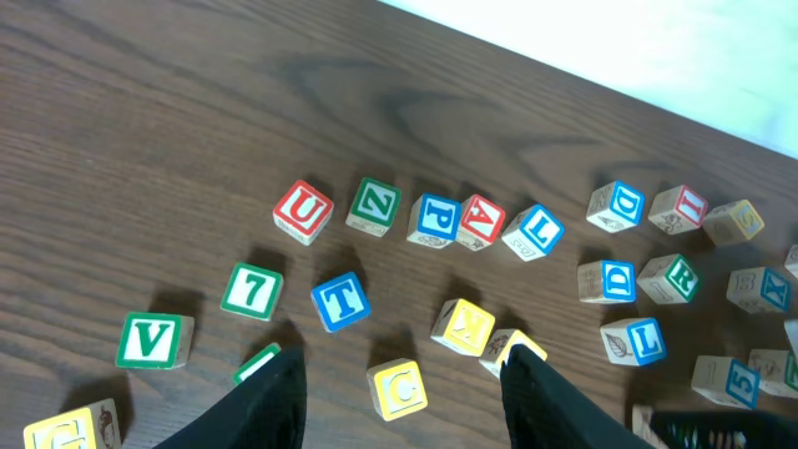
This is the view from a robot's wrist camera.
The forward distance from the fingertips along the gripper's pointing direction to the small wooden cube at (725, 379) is 16.3 centimetres.
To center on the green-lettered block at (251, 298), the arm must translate left.
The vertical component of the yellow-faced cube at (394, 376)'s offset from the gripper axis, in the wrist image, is 12.7 centimetres down.
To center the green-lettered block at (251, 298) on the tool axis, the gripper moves 9.2 centimetres to the left and 7.8 centimetres down.
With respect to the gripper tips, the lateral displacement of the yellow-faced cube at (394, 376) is 0.4 centimetres to the left.
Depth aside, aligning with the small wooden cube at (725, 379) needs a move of 25.8 centimetres to the right and 17.9 centimetres down.
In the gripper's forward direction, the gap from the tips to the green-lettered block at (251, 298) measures 13.2 centimetres.
